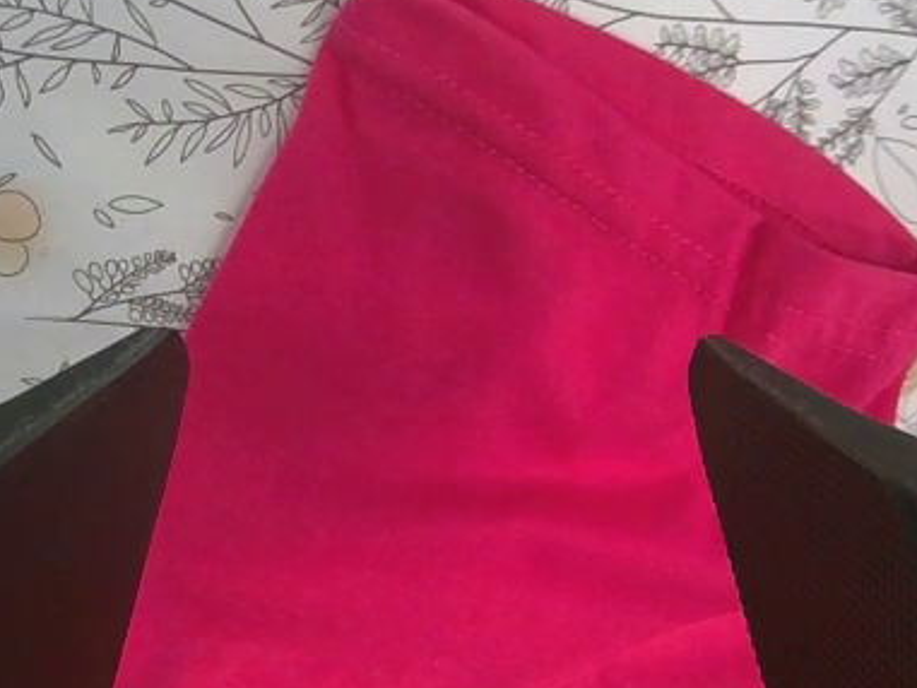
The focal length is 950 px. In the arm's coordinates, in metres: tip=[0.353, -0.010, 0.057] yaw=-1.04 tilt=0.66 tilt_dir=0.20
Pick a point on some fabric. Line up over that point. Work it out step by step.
Fabric: at (439, 583)
Where the gripper would land: (384, 283)
Gap right in the picture: about 0.012 m
Gap up in the picture: about -0.071 m
Picture right, in the arm's axes = (cos(yaw), sin(yaw)) = (cos(-1.04), sin(-1.04)) = (0.506, -0.862)
Picture up, in the arm's axes = (-sin(yaw), cos(yaw)) = (0.862, 0.506)
Move = gap right * picture right + gap up * picture up = 0.012 * (0.506, -0.862) + (-0.071) * (0.862, 0.506) = (-0.055, -0.046) m
New position = tip + move = (0.353, -0.010) + (-0.055, -0.046) = (0.298, -0.056) m
Length of the move = sqrt((-0.055)^2 + (-0.046)^2) = 0.072 m
Lined up to begin with (within 0.02 m)? 0.072 >= 0.02, so no
